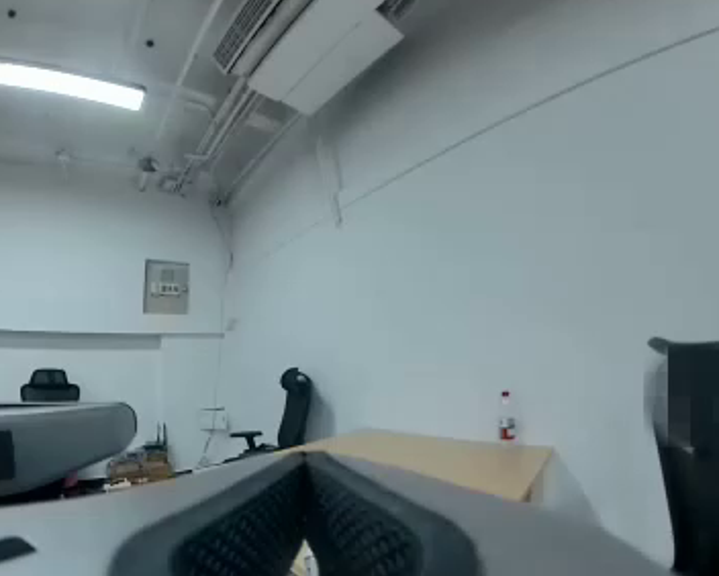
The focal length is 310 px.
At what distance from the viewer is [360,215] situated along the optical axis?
1.91 m

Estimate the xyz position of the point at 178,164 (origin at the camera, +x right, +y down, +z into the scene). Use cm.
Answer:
(-172.7, -123.5, 257.3)

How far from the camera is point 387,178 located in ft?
5.85

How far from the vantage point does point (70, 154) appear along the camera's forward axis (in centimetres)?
197.8

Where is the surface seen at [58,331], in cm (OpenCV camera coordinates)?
(-254.2, 36.5, 186.8)

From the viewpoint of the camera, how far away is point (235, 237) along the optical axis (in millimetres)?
3115

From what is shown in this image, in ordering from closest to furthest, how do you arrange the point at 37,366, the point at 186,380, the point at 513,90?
1. the point at 513,90
2. the point at 37,366
3. the point at 186,380

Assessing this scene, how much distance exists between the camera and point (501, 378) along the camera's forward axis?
1.25 metres

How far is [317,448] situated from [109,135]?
2.99 m

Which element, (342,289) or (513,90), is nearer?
(513,90)

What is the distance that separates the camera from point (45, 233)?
188.8cm

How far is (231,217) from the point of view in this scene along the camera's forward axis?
3244 millimetres

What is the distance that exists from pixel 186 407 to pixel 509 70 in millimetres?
3561

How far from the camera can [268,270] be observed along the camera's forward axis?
8.555 feet

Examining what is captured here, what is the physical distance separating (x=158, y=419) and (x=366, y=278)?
7.863ft

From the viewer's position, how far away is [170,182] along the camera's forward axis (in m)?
2.70

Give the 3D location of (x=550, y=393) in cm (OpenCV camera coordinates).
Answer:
(76.1, 40.3, 110.9)

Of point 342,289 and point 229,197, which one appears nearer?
point 342,289

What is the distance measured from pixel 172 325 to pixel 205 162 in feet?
5.34

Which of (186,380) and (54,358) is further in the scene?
(186,380)

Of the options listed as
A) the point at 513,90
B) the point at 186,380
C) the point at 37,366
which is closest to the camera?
the point at 513,90

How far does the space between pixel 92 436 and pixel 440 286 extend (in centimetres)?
149.4

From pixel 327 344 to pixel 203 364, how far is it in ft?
5.33
